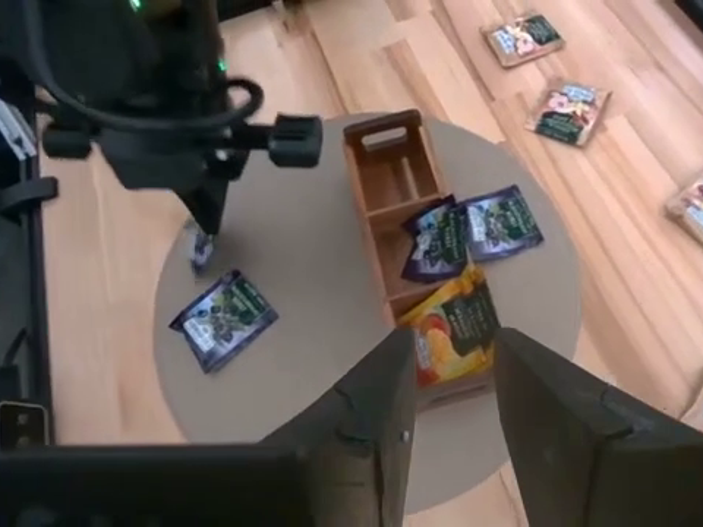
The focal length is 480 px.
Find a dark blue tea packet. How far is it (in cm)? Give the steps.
Pixel: (227, 316)
Edges: (192, 347), (258, 291)
Span in pixels = √((258 − 192)² + (347 − 291)²) = 87 px
Real span ≈ 7.1 cm
Distance from the camera = focal length × real span / span in pixels = 480 × 7.1 / 87 = 39.2 cm
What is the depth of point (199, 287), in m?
0.436
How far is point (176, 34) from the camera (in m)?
0.272
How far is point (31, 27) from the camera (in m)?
0.202
